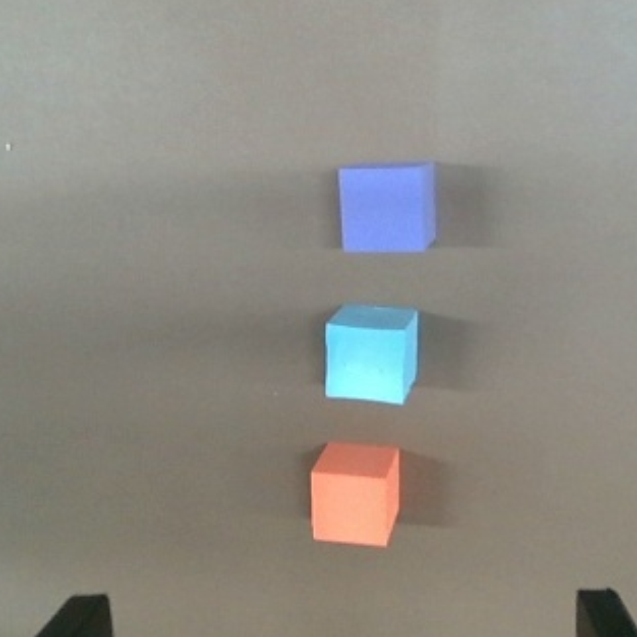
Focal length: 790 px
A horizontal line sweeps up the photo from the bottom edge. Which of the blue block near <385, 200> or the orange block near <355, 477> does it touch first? The orange block.
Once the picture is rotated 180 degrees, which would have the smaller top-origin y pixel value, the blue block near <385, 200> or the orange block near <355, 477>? The orange block.
